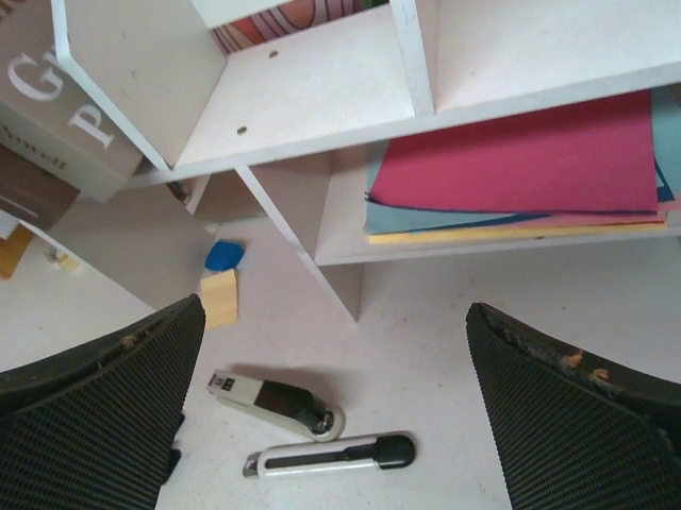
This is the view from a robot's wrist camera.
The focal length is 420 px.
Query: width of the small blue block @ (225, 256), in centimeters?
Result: About 5.1 cm
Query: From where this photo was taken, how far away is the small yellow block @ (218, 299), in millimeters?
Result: About 551 mm
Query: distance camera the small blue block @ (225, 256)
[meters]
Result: About 0.577 m
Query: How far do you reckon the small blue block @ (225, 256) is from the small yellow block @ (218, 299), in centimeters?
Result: About 6.2 cm
